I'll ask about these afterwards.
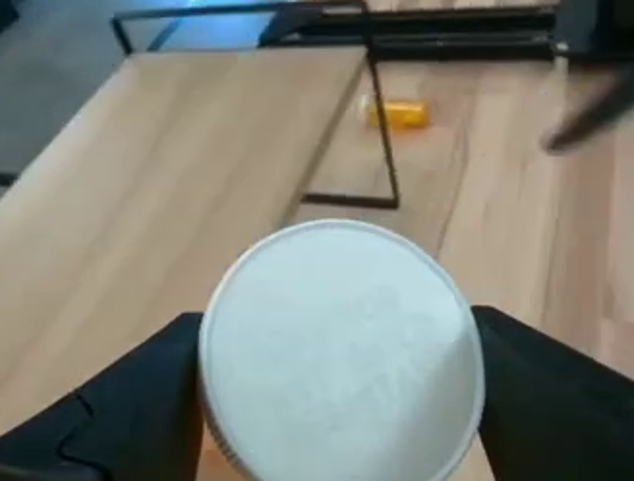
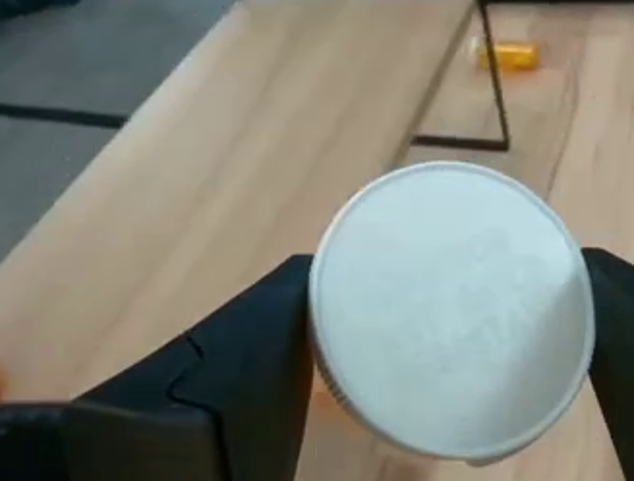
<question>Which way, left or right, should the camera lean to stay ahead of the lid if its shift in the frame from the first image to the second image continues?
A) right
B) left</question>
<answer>A)</answer>
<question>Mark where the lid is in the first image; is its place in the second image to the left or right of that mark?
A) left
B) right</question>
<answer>B)</answer>
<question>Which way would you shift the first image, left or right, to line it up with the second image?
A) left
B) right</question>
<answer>B)</answer>
